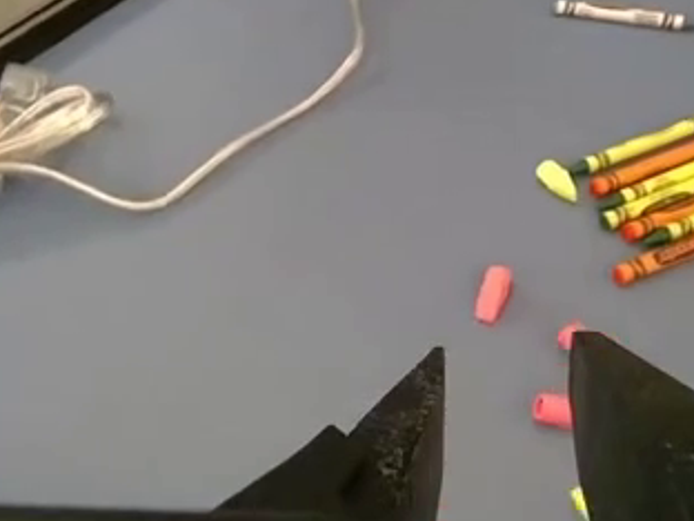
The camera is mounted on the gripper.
[INFO] closer to camera (the spot at column 506, row 45 vs the spot at column 586, row 321): The spot at column 586, row 321
[INFO] the spot at column 541, row 326 camera distance: 31.5 centimetres
[INFO] depth of the spot at column 617, row 230: 33.9 centimetres
[INFO] the spot at column 668, row 143 camera distance: 36.7 centimetres
[INFO] the spot at column 241, row 386 to the spot at column 617, row 230 straight line: 19.0 centimetres
[INFO] closer to viewer the spot at column 241, row 386 vs the spot at column 412, row 410: The spot at column 412, row 410
